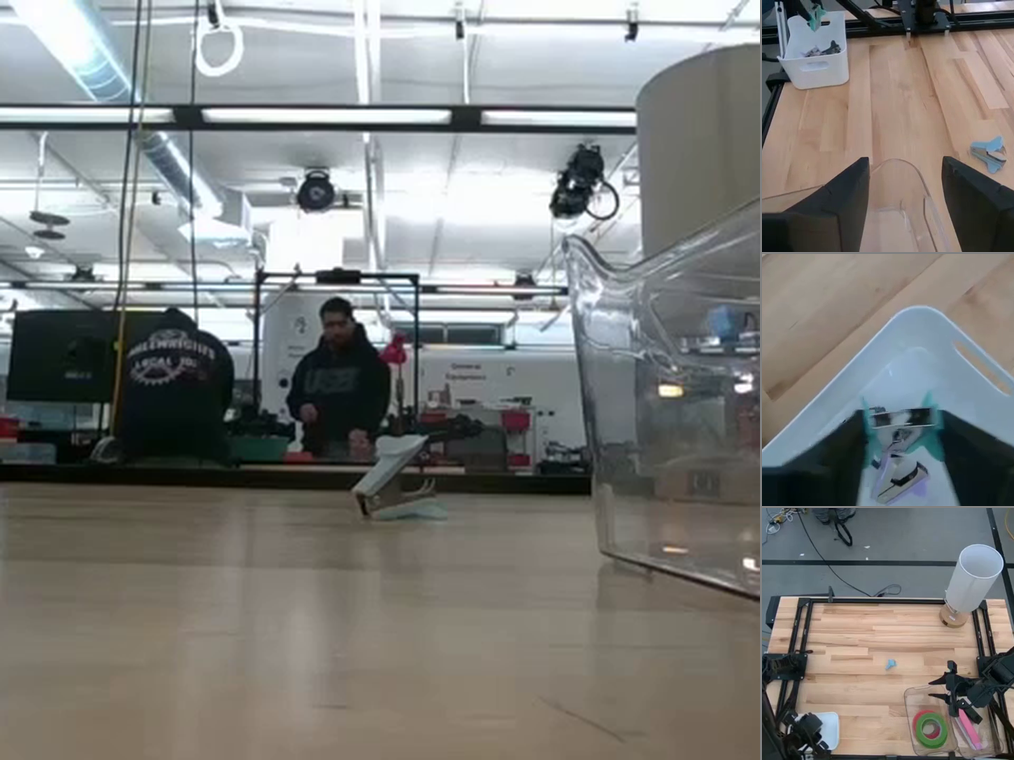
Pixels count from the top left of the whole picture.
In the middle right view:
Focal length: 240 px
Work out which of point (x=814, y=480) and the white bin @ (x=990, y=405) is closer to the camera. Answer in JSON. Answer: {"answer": "point (x=814, y=480)"}
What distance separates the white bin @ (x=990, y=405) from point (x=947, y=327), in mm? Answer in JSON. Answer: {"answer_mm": 94}
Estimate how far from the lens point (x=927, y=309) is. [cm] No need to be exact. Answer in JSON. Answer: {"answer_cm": 17}
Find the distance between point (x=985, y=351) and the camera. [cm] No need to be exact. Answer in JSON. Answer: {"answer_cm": 24}
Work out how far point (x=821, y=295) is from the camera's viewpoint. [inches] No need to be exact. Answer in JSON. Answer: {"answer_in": 10}
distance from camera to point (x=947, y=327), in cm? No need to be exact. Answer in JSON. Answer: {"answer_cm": 17}
